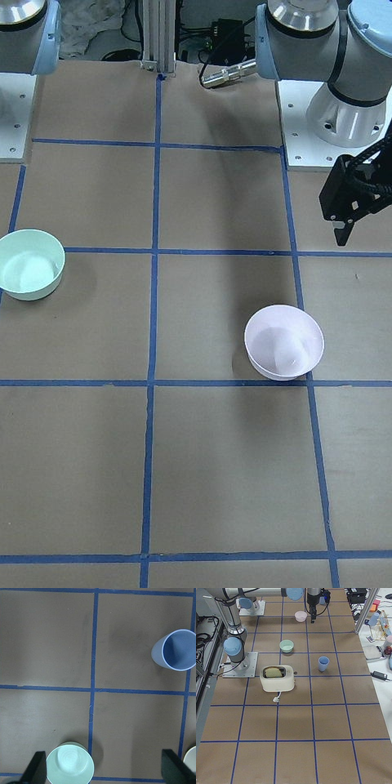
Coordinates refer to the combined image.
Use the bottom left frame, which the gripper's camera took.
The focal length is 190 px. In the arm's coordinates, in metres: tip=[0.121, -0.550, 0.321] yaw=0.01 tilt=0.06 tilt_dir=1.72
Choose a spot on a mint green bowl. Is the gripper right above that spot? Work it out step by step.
Mint green bowl: at (70, 765)
Spot straight below the gripper: (94, 702)
Offset right in the image ≈ -0.069 m
Offset up in the image ≈ -0.169 m
Image right, in the arm's axes = (cos(yaw), sin(yaw)) = (cos(0.01), sin(0.01)) = (1.000, 0.010)
Image up, in the arm's axes = (-sin(yaw), cos(yaw)) = (-0.010, 1.000)
Move = offset right * image right + offset up * image up = -0.069 * (1.000, 0.010) + (-0.169) * (-0.010, 1.000) = (-0.067, -0.170) m
Goal = tip + move = (0.121, -0.550) + (-0.067, -0.170) = (0.054, -0.720) m
Length of the move = sqrt((-0.067)^2 + (-0.170)^2) = 0.183 m
Lined up (within 0.02 m)? 0.183 >= 0.02, so no
